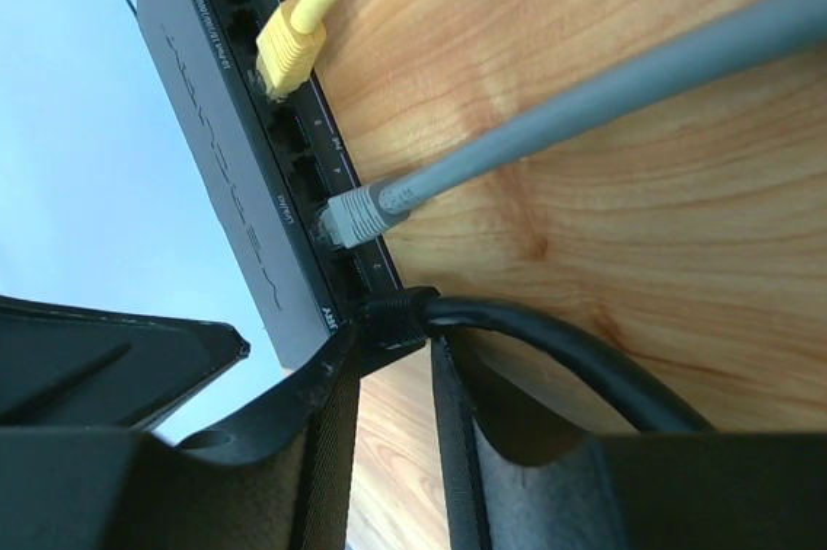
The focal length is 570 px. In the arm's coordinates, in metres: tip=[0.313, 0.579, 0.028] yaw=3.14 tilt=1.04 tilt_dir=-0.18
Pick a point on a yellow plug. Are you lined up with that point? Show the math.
Yellow plug: pixel (289, 53)
Going straight down, the gripper lands at: (397, 342)
Error right in the image: about -0.044 m
Error up in the image: about 0.063 m
Image right, in the arm's axes = (cos(yaw), sin(yaw)) = (cos(3.14), sin(3.14)) = (-1.000, 0.002)
Image up, in the arm's axes = (-sin(yaw), cos(yaw)) = (-0.002, -1.000)
Move = error right * image right + error up * image up = -0.044 * (-1.000, 0.002) + 0.063 * (-0.002, -1.000) = (0.044, -0.063) m
Goal = tip + move = (0.313, 0.579) + (0.044, -0.063) = (0.357, 0.516) m
Length of the move = sqrt(0.044^2 + (-0.063)^2) = 0.077 m
Lined up (within 0.02 m)? 0.077 >= 0.02, so no
